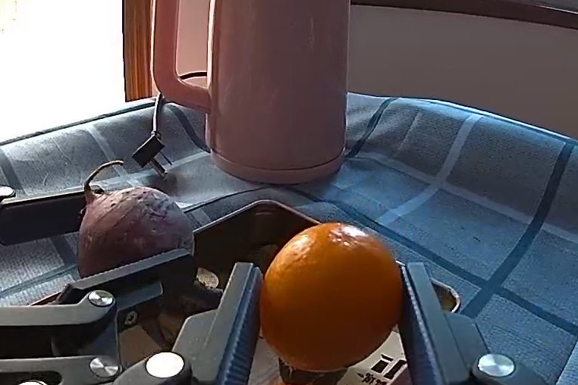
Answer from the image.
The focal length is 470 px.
Suppose a camera move to centre the dark wrinkled fruit at column 132, row 223 is too large. Which side of centre will the dark wrinkled fruit at column 132, row 223 end up on, right or left?
[A] right
[B] left
A

If a cloth is pulled across the picture starting from the left edge, which gets covered first: the orange at column 330, row 292 or the dark wrinkled fruit at column 132, row 223?
[A] the dark wrinkled fruit
[B] the orange
A

